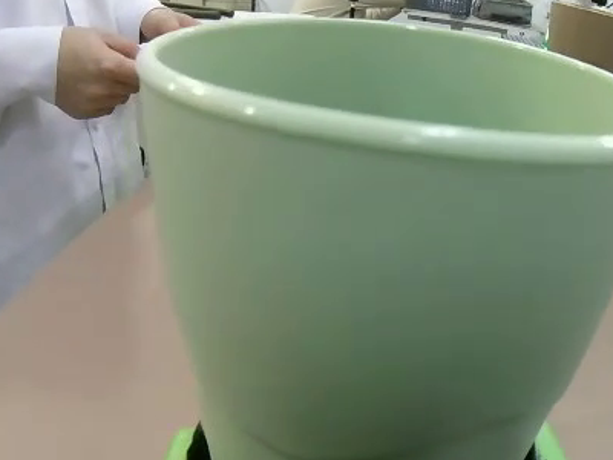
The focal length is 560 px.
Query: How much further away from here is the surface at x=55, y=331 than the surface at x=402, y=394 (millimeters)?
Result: 193
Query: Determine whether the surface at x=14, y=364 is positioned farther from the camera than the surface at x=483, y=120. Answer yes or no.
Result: yes
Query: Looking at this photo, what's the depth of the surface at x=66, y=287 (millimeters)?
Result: 294
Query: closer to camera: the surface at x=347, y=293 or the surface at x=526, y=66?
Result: surface at x=347, y=293
